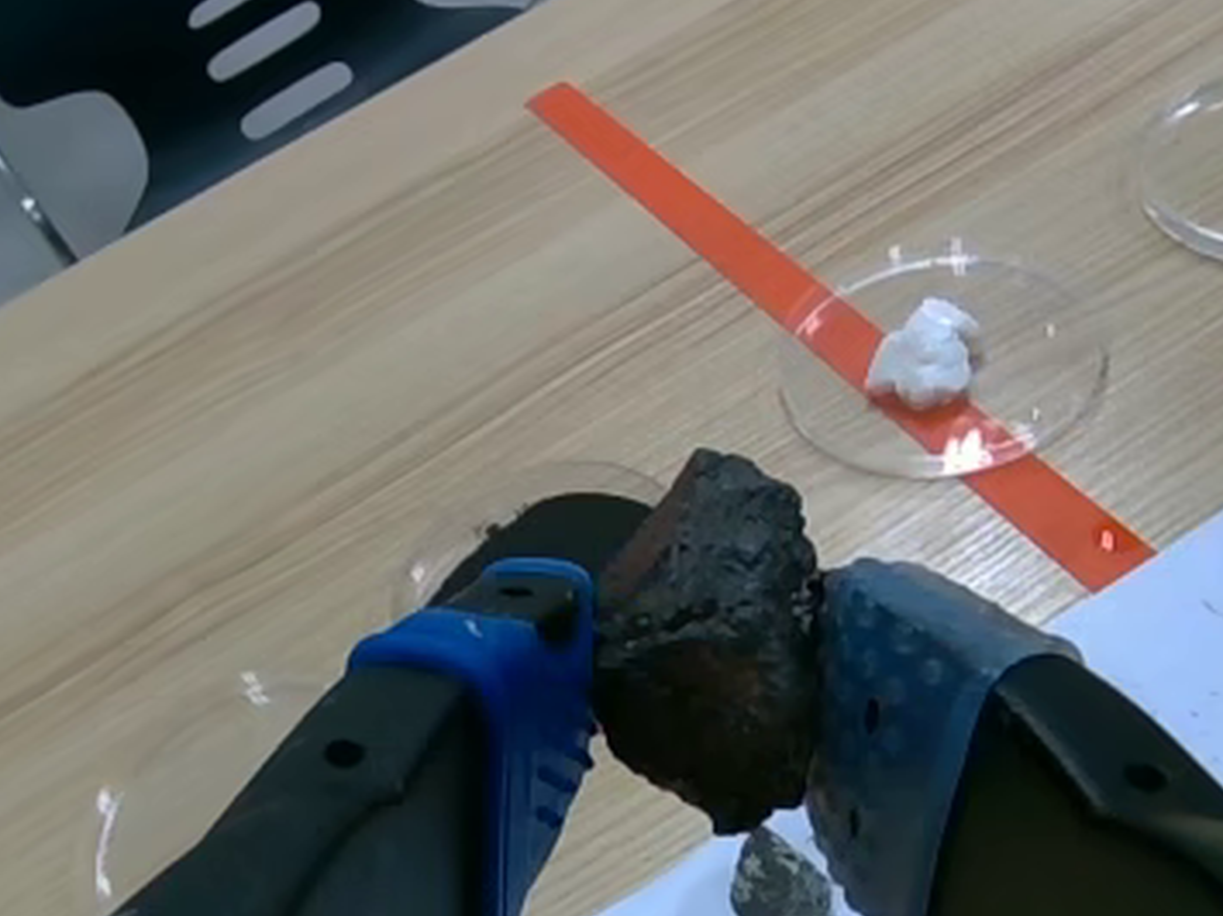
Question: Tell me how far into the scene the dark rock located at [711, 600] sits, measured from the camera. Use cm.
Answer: ~13.0 centimetres.

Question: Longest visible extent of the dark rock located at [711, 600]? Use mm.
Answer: ~37 millimetres.

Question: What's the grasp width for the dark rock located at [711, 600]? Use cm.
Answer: ~2.1 centimetres.

